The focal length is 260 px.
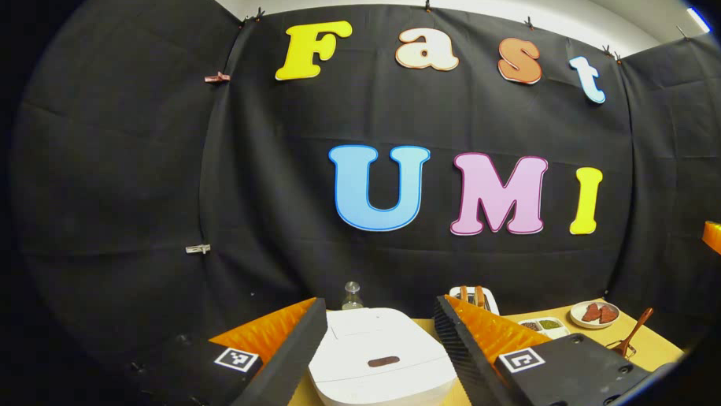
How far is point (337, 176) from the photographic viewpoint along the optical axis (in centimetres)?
82.0

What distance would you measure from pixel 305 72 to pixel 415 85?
0.416 m

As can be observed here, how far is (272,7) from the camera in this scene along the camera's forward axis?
81.8 cm

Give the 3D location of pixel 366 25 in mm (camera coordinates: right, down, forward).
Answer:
(7, -794, 767)

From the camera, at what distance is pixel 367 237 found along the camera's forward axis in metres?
0.827

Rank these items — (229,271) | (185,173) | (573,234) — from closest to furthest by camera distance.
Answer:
(573,234), (185,173), (229,271)

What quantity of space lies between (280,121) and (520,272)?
103.3 cm

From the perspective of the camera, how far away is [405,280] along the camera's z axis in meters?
0.820

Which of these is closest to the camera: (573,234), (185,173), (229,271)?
(573,234)

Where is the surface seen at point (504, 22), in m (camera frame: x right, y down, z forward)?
(0.577, -0.827, 0.637)

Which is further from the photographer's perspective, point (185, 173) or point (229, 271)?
point (229, 271)

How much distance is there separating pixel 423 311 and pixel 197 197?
37.88 inches

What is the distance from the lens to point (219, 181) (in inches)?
33.96

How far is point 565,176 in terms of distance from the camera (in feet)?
2.113

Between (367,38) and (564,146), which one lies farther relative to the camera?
(367,38)

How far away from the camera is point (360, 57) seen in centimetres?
78.0

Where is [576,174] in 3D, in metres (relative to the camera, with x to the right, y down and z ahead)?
(0.743, -0.095, 0.627)

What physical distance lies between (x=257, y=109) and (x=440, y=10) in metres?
0.881

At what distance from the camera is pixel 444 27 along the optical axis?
2.364ft

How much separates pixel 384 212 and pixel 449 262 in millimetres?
298

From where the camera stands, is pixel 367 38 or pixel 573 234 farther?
pixel 367 38

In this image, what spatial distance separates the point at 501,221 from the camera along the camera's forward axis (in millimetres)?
728

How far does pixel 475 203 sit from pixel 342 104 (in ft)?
1.904
